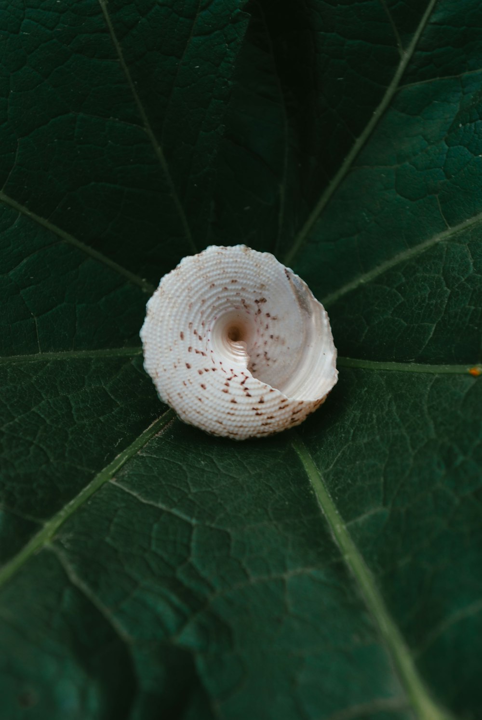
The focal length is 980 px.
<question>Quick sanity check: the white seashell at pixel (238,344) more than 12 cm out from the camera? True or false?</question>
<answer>True.</answer>
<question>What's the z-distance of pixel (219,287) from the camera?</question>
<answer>About 18.5 cm.</answer>
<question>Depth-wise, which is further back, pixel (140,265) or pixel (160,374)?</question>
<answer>Pixel (140,265).</answer>
